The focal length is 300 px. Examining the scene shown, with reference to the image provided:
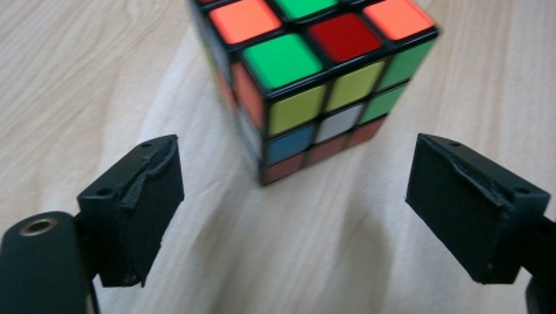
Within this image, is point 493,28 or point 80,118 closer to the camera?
point 80,118

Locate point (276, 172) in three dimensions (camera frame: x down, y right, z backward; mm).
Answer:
(6, -1, -113)

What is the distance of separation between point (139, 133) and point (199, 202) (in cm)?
4.3

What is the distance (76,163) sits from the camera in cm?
12.3

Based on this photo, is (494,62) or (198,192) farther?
(494,62)

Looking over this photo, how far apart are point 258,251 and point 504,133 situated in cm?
12.1

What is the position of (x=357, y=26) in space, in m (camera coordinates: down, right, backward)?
(-0.034, 0.021, -0.077)

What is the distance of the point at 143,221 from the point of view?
74 mm

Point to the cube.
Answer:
[315, 77]

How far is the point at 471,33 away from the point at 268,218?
0.152 meters

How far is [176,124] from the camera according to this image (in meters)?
0.133

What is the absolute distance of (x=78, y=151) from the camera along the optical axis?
0.411 feet

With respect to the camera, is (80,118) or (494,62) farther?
(494,62)

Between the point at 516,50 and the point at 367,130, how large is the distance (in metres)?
0.110

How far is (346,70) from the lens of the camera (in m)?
0.077

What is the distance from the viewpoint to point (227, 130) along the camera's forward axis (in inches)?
5.19

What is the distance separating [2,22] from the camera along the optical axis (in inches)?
6.22

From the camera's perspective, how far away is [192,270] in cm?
10.5
